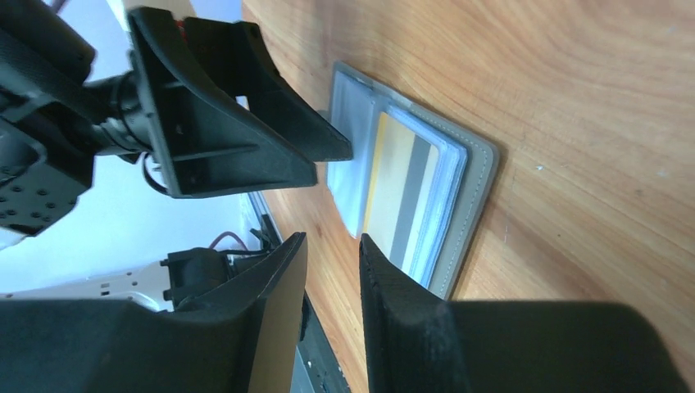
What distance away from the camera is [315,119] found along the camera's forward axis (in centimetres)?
23.6

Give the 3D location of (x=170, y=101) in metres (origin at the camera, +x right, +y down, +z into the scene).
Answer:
(-0.093, -0.050, 0.187)

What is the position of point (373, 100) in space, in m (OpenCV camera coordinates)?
(0.017, -0.055, 0.207)

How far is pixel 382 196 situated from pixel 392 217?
1.5 cm

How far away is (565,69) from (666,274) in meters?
0.07

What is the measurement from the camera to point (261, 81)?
244 millimetres

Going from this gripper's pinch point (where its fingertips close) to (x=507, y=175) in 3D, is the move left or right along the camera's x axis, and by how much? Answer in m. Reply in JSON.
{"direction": "right", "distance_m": 0.070}

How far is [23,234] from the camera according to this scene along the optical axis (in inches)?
10.64

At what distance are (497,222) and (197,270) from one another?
38.9cm

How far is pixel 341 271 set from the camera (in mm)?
317

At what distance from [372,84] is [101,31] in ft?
1.64

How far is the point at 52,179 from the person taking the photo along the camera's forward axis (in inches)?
9.64

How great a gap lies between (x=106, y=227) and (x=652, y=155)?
81.0 cm

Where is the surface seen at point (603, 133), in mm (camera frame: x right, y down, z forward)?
(78, -18, 105)

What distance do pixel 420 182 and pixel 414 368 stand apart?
0.14 metres

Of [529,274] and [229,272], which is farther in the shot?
[229,272]

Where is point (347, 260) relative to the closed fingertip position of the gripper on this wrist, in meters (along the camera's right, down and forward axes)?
(0.008, 0.037, 0.152)

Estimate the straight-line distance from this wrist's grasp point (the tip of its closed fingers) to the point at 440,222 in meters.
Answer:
0.06

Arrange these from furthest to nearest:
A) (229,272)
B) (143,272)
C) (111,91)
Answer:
(229,272) > (143,272) > (111,91)

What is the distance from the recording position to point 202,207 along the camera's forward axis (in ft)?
2.48

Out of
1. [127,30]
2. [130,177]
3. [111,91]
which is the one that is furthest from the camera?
[130,177]

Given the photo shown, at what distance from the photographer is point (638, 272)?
0.334ft

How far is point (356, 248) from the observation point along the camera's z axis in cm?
28.0

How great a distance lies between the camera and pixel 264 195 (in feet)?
1.90

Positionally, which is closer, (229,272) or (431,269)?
(431,269)

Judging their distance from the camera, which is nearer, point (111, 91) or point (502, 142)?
point (502, 142)

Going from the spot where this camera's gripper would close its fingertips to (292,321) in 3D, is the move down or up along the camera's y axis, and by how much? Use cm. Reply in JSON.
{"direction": "down", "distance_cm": 1.9}
